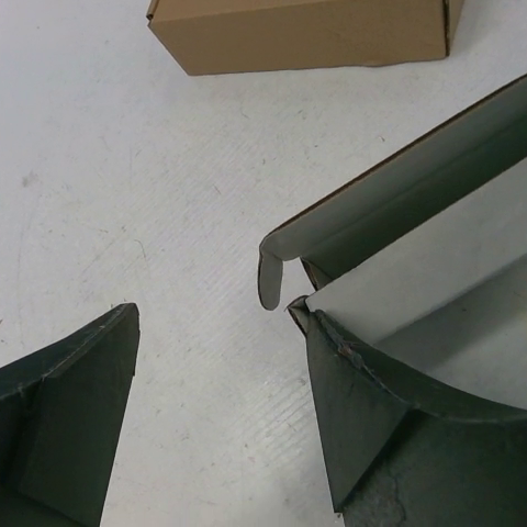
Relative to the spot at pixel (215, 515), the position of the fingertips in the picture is higher.
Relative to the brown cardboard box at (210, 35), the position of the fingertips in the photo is lower.
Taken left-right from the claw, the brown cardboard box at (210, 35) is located 14 millimetres left.
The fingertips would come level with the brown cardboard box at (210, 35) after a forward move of 203 millimetres.
